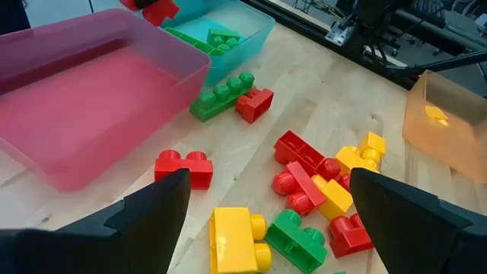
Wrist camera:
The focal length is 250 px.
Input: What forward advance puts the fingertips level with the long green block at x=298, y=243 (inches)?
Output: 4.3in
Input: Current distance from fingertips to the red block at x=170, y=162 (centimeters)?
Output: 19.4cm
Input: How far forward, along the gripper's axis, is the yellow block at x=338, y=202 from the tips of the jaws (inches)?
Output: 6.6in
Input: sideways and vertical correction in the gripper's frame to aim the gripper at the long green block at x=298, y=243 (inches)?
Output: 1.8in to the right and 5.3in down
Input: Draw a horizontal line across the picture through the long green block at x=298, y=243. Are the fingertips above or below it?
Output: above
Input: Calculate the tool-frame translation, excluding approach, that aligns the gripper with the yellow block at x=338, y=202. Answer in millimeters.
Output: 107mm to the right and 124mm down
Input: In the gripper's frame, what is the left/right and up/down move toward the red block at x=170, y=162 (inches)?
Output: 3.8in to the left and 2.5in down
